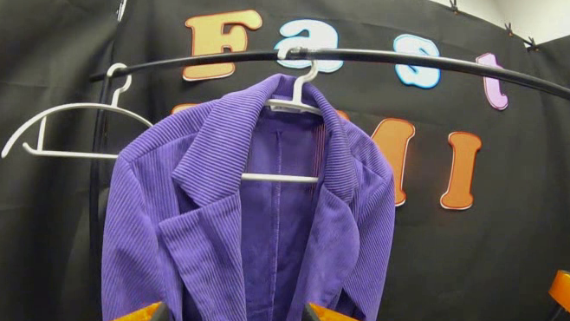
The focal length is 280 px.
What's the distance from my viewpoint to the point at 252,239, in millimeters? 360 millimeters.
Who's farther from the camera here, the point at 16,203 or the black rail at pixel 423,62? The point at 16,203.
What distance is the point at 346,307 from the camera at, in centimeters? 41.0 centimeters.
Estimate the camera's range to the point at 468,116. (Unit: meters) 0.892 meters.
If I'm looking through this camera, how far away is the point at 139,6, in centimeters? 87.9 centimeters.
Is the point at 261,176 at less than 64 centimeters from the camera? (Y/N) Y.
